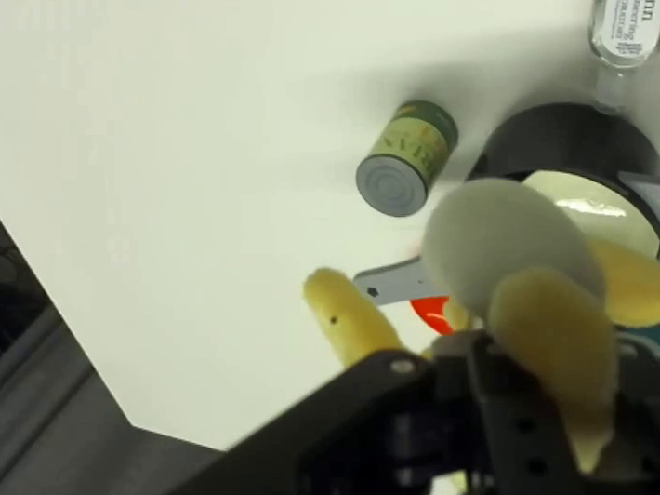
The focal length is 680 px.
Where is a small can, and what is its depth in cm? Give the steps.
Location: (408, 157)
Edges: (378, 210), (434, 104)
Size in pixels = √((434 − 378)² + (210 − 104)²) = 120 px
Real size ≈ 7.2 cm
Distance from the camera = focal length × real size / size in pixels = 680 × 7.2 / 120 = 40.8 cm
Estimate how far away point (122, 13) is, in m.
0.45
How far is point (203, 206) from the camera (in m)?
0.55
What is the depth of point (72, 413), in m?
1.64
